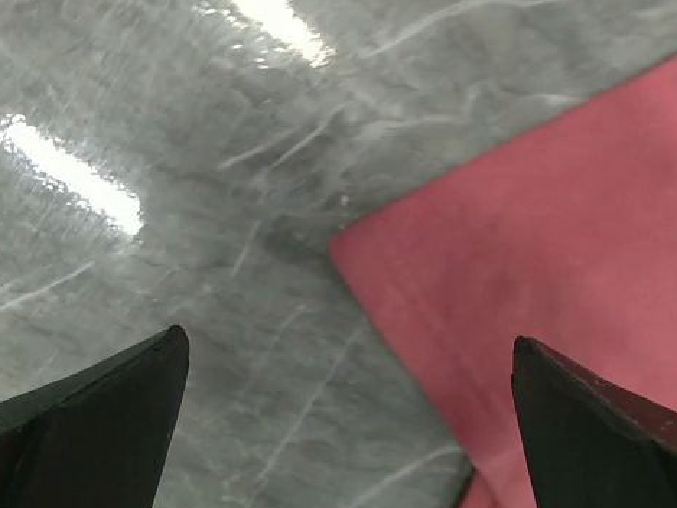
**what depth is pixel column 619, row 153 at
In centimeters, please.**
approximately 18.9 cm

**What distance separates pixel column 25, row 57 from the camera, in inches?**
approximately 6.3 in

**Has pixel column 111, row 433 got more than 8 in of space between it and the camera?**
no

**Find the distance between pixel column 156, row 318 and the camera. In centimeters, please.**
approximately 18.4 cm

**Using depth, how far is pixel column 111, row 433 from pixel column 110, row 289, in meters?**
approximately 0.080 m

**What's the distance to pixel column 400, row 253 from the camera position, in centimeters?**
approximately 18.8 cm

